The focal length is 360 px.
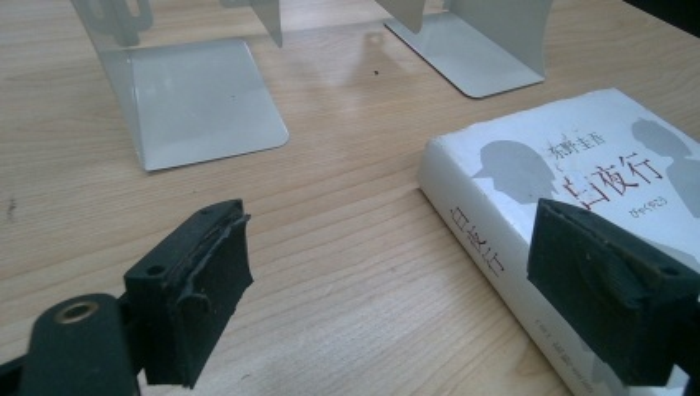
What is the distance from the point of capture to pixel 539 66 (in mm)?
306

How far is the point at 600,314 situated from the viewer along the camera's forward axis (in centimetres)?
7.2

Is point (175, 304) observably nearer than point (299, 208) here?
Yes

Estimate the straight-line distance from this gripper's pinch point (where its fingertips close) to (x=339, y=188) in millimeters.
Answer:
97

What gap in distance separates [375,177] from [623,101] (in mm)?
164

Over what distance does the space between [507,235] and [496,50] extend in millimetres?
239

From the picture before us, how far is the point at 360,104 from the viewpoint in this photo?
260mm

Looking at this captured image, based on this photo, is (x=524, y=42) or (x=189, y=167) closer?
(x=189, y=167)

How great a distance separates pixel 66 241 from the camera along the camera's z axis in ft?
0.557

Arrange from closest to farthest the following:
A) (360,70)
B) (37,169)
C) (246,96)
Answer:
1. (37,169)
2. (246,96)
3. (360,70)

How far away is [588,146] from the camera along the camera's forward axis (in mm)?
192

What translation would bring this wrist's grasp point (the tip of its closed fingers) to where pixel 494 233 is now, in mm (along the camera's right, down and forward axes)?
(55, 8, 48)

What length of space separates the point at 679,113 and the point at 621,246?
13.18 inches

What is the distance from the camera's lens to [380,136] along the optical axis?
24.1cm

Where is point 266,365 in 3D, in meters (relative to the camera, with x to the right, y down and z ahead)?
(-0.034, 0.069, 0.146)

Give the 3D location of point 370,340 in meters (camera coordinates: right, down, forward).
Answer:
(0.009, 0.063, 0.157)

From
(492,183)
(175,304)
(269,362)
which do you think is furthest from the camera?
(492,183)

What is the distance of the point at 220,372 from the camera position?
143mm

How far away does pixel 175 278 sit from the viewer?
6.5 cm

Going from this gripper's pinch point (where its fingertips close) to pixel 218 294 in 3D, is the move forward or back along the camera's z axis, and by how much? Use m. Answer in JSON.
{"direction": "back", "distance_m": 0.035}

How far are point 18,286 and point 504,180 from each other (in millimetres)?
222

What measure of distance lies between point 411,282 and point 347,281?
0.105 ft

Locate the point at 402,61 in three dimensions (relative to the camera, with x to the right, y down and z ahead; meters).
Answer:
(0.044, -0.115, 0.302)

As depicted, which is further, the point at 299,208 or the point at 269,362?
the point at 299,208

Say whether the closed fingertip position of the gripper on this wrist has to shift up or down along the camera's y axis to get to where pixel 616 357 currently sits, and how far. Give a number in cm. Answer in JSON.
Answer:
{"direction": "down", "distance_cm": 2.3}

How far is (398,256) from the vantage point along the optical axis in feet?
0.606

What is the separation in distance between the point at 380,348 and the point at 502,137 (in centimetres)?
12.3
